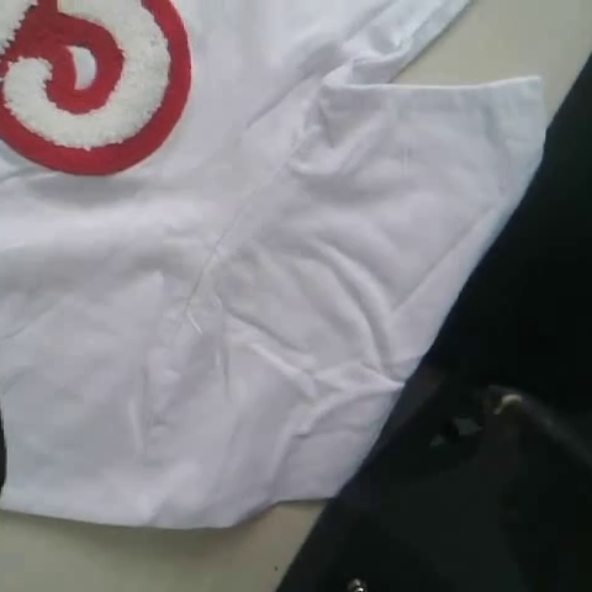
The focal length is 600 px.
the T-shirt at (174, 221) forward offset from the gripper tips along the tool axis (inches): 6.0
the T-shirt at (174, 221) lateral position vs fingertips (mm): left: 30
